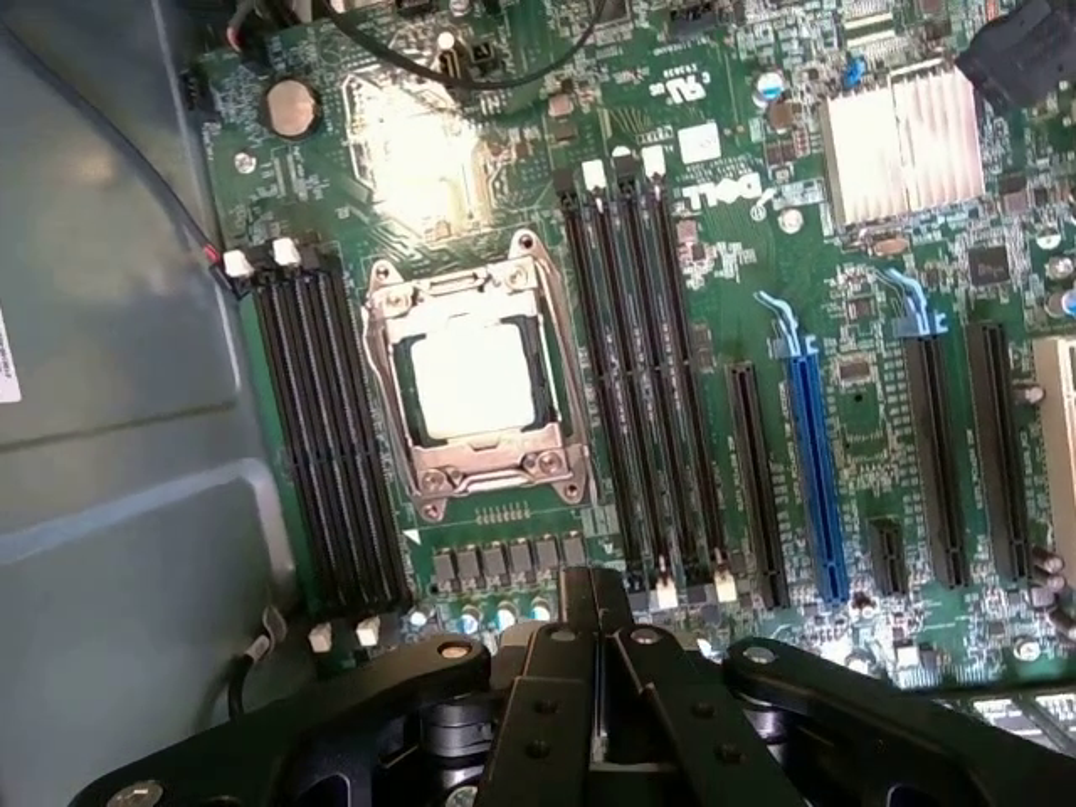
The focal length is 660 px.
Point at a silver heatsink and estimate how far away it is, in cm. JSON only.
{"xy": [900, 142], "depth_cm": 21.4}
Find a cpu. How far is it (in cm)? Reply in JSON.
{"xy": [474, 379], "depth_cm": 24.6}
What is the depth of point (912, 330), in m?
0.218
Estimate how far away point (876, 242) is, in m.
0.227
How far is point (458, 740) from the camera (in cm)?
10.2
